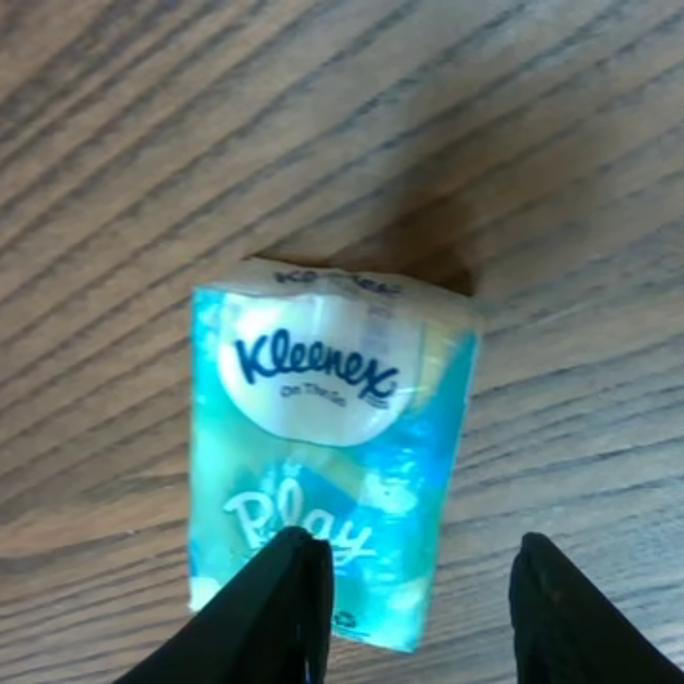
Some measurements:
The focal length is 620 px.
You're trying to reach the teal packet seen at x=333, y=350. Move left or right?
left
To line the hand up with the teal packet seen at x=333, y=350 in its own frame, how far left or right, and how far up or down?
13 millimeters left and 24 millimeters up
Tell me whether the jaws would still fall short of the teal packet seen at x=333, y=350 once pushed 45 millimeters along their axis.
no
